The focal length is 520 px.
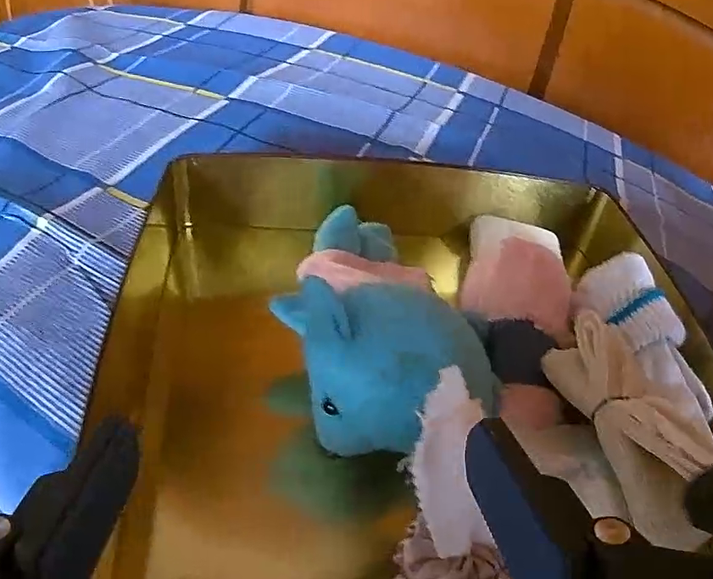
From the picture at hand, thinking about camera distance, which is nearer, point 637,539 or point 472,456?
point 637,539

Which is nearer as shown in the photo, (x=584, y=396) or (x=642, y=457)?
(x=642, y=457)

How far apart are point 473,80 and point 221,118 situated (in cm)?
28.3

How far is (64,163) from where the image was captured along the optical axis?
1.079 feet

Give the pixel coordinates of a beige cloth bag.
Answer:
(636,427)

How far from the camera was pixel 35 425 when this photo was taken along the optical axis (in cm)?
19.5

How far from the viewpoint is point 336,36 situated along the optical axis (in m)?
0.564

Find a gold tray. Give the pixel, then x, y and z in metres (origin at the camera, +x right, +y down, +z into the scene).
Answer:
(169,334), at (-0.092, 0.023, 0.245)

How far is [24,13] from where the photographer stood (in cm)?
117.9

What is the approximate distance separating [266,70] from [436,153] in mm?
199

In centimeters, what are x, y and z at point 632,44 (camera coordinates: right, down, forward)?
(30.5, -25.9, 46.0)

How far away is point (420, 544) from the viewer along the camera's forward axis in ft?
0.499

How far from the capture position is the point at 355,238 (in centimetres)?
27.0

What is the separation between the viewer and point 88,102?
1.300ft

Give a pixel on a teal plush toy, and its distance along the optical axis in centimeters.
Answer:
(381, 359), 16.5 centimeters

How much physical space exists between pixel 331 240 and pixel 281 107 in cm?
20.9

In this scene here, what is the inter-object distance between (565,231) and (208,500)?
0.895 ft

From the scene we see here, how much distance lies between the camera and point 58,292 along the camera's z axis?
246mm

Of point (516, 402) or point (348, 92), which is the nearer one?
point (516, 402)

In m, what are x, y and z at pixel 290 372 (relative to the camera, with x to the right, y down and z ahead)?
(-0.031, 0.039, 0.242)
